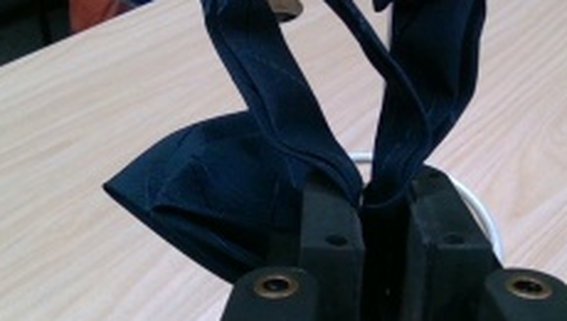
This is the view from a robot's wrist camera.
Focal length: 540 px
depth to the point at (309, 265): 0.083 m.
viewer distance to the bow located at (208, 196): 0.125 m.
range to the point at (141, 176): 0.132 m.
